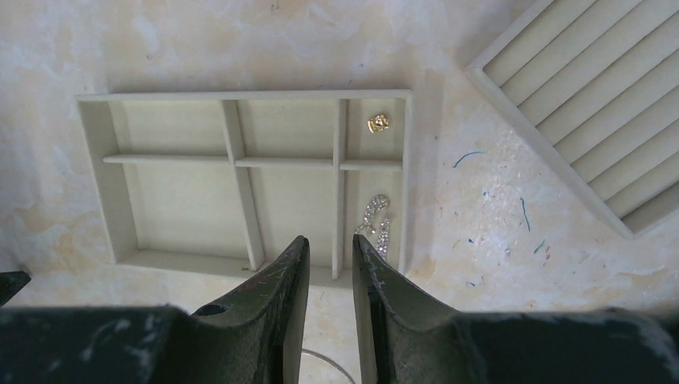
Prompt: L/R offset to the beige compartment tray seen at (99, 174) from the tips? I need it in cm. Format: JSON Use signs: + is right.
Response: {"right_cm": -17}

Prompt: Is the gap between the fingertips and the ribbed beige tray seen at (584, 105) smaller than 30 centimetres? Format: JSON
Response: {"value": true}

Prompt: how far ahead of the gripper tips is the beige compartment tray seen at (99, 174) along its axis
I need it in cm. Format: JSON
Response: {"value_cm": 9}

